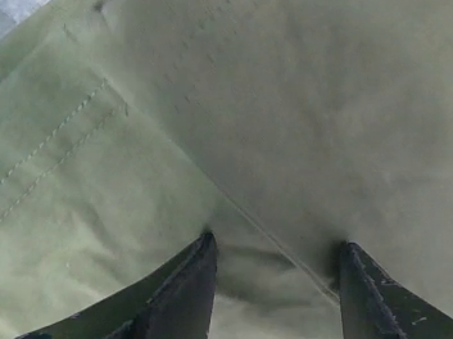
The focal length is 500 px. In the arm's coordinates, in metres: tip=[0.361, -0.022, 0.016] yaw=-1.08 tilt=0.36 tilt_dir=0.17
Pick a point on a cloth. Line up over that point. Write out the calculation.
Cloth: at (444, 75)
Going straight down, the gripper lands at: (275, 245)
Gap right in the picture ~ 0.044 m
Gap up in the picture ~ 0.052 m
Picture right, in the arm's axes = (cos(yaw), sin(yaw)) = (cos(-1.08), sin(-1.08)) = (0.471, -0.882)
Picture up, in the arm's axes = (-sin(yaw), cos(yaw)) = (0.882, 0.471)
Move = gap right * picture right + gap up * picture up = 0.044 * (0.471, -0.882) + 0.052 * (0.882, 0.471) = (0.067, -0.014) m
Target = tip + move = (0.361, -0.022) + (0.067, -0.014) = (0.428, -0.036) m
Length of the move = sqrt(0.067**2 + (-0.014)**2) = 0.068 m
Already lined up (within 0.02 m)? 0.068 >= 0.02, so no
